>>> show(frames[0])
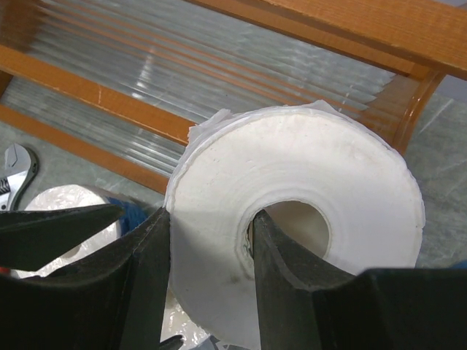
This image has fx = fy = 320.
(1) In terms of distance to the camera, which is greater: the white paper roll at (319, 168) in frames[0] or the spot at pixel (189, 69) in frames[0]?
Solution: the spot at pixel (189, 69) in frames[0]
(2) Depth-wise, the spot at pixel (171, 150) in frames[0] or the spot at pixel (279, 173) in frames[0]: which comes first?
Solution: the spot at pixel (279, 173) in frames[0]
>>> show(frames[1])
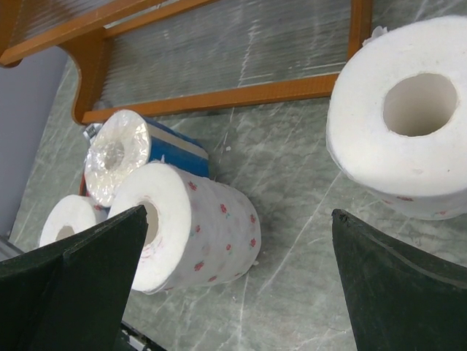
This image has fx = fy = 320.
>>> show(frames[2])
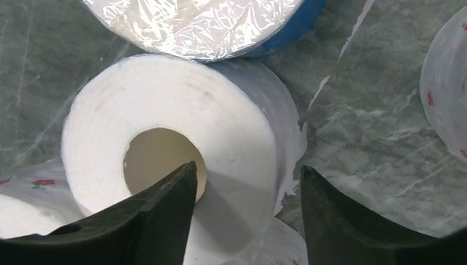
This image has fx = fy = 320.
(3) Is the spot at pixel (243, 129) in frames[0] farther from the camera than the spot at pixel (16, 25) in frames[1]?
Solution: no
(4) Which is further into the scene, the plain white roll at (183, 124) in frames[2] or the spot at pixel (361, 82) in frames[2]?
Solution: the spot at pixel (361, 82) in frames[2]
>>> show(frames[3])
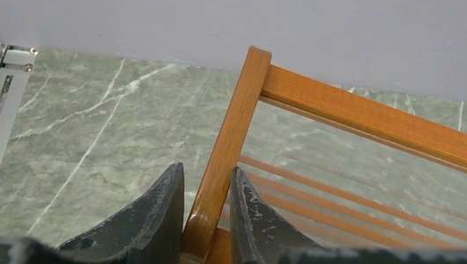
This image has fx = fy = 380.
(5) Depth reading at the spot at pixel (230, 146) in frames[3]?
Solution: about 6.1 inches
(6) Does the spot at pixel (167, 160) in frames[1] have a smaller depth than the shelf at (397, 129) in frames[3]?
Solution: no
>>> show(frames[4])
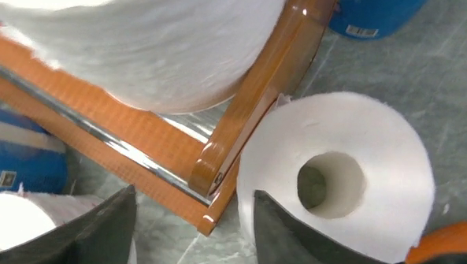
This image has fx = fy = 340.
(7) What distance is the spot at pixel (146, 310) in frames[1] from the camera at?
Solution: about 16.4 inches
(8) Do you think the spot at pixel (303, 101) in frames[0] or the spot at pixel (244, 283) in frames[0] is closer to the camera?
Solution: the spot at pixel (244, 283) in frames[0]
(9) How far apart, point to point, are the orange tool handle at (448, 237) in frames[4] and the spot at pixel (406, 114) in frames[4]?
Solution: about 4.2 inches
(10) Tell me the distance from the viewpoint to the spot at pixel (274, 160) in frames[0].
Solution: about 5.0 inches
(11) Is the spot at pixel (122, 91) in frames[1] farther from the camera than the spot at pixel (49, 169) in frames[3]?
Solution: yes
